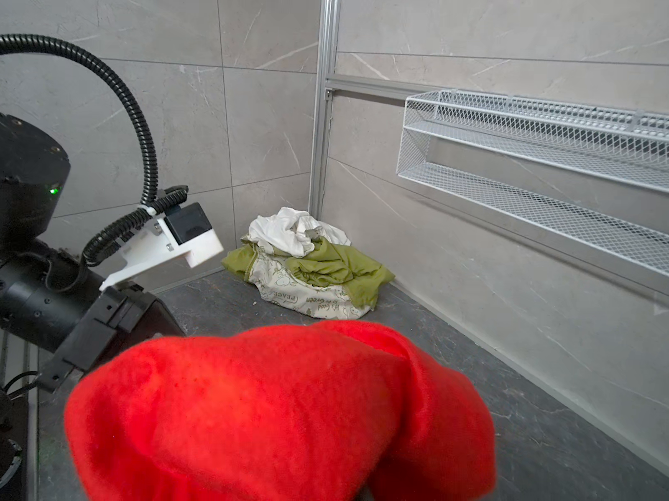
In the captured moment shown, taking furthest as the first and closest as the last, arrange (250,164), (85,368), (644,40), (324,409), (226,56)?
(250,164)
(226,56)
(644,40)
(85,368)
(324,409)

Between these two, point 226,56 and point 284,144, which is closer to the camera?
point 226,56

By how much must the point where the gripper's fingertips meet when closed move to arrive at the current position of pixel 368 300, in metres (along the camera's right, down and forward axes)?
(0.080, 0.053, 0.529)

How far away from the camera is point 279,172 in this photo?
2.623 feet

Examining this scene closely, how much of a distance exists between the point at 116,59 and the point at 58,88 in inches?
4.08

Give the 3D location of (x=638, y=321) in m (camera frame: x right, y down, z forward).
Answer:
(0.456, 0.100, 0.457)

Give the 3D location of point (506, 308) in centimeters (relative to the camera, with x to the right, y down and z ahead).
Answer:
(34.4, 11.0, 59.2)

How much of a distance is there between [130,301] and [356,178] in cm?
68.4

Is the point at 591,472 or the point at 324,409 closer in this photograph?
the point at 324,409

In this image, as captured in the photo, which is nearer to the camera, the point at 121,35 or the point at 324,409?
the point at 324,409

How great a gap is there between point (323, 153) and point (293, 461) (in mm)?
849

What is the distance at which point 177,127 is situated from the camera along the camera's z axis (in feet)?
1.90

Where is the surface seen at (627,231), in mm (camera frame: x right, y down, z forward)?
(403, -25, 418)

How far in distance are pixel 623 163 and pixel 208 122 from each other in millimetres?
728

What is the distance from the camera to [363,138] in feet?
2.43

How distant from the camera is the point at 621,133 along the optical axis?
397 mm

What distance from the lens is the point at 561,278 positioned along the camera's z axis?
20.15 inches

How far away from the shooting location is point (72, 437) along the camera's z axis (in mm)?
72

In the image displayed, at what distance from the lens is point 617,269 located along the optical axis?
0.46 meters

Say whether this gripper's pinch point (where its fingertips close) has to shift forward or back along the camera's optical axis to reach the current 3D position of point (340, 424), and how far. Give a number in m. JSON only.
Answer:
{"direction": "back", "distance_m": 0.023}

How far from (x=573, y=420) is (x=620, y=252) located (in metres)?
0.30

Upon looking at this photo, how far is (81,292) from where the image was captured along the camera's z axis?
18.5 centimetres

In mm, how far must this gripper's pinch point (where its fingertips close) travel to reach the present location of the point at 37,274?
209

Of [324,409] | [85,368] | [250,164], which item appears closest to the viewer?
[324,409]

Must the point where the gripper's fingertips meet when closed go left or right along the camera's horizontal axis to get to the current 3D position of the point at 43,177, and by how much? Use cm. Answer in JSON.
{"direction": "left", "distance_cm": 16.0}

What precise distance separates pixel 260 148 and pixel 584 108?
2.086 ft

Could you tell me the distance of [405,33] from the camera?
587mm
